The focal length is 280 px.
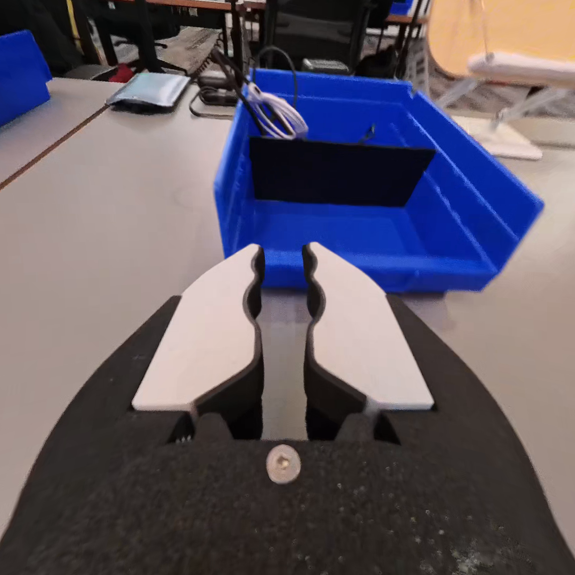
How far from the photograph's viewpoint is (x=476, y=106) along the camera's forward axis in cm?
276.6

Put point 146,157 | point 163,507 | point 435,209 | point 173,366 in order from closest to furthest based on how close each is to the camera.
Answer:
1. point 163,507
2. point 173,366
3. point 435,209
4. point 146,157

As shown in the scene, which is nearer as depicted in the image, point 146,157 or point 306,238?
point 306,238

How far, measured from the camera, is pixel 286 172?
298 mm

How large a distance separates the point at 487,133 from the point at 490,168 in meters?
0.415

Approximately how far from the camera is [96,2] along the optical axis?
1755 millimetres

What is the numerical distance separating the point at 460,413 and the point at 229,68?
35.9 centimetres

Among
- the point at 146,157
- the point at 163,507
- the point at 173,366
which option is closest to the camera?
the point at 163,507

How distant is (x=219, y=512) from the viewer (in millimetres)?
46

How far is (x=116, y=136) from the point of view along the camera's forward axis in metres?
0.412

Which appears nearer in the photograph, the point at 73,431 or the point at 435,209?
the point at 73,431

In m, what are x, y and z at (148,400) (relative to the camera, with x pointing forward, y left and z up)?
(0.065, 0.031, -0.025)

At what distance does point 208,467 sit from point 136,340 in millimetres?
43

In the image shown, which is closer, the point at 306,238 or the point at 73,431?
the point at 73,431

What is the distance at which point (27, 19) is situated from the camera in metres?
0.614

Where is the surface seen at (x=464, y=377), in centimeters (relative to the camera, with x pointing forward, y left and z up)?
(7.0, -4.3, -2.1)

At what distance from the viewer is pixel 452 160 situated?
0.261 meters

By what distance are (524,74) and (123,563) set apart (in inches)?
22.43

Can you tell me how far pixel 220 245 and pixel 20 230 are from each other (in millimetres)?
195

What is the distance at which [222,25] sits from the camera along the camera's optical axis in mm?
1748

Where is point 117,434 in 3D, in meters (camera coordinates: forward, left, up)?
(0.059, 0.034, -0.029)

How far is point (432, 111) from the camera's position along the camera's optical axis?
0.968 feet

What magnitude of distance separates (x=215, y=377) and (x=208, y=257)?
213mm
